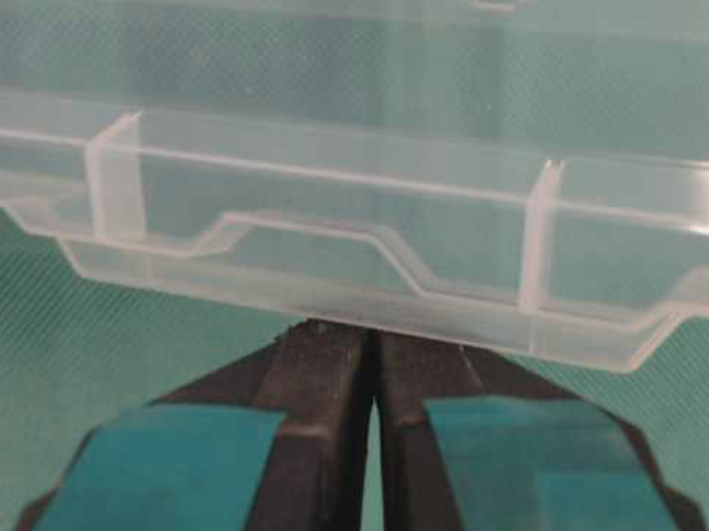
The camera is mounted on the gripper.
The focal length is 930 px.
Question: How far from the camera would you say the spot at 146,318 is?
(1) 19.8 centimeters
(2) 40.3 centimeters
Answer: 1

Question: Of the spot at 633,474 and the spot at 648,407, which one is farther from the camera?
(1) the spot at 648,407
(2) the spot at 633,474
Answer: 1

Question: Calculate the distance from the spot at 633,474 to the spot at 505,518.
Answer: 1.3 centimeters

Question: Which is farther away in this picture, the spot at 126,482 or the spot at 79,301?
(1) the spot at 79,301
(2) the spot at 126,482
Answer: 1

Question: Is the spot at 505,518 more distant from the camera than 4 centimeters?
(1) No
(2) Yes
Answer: 2

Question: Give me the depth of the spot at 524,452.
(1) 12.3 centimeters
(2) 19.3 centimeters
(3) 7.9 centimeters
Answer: 3

